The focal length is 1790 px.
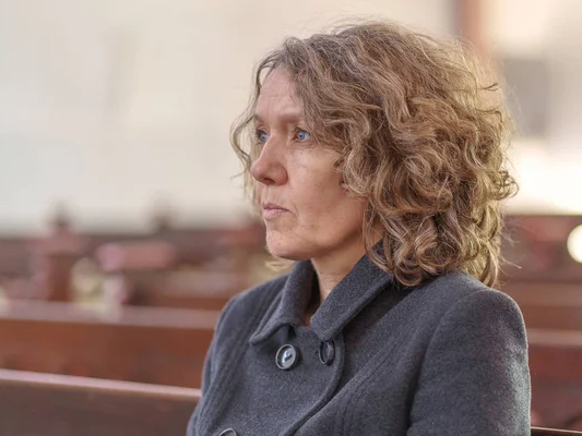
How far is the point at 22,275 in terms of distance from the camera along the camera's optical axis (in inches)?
501

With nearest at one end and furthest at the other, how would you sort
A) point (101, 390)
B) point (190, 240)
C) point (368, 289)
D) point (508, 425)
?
point (508, 425)
point (368, 289)
point (101, 390)
point (190, 240)

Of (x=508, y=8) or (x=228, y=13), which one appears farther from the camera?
(x=228, y=13)

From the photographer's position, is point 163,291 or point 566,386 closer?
point 566,386

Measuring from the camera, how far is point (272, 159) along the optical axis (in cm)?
273

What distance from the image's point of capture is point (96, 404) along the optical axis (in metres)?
3.91

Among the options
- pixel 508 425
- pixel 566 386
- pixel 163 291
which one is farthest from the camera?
pixel 163 291

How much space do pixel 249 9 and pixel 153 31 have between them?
91 cm

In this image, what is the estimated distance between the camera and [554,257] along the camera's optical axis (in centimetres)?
860

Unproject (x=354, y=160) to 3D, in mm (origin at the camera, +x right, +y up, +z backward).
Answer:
(91, 83, -2590)

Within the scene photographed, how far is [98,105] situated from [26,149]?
766 millimetres

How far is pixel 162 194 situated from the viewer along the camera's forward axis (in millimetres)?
15317

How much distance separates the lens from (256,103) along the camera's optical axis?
2.99 metres

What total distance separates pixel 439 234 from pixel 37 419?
1.71 metres

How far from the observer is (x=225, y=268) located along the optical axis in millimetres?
10671

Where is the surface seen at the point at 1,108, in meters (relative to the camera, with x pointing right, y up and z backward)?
(-2.61, 0.99, -16.18)

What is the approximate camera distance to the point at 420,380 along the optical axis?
234cm

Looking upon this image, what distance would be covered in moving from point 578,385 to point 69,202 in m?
10.3

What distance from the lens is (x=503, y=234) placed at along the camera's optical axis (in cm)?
338

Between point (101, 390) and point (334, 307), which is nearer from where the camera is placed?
point (334, 307)

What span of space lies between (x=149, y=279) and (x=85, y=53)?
21.2 ft

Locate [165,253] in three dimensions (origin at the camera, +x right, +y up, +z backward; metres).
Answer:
(-0.73, -0.21, -10.40)

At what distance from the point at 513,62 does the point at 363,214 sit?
985 cm
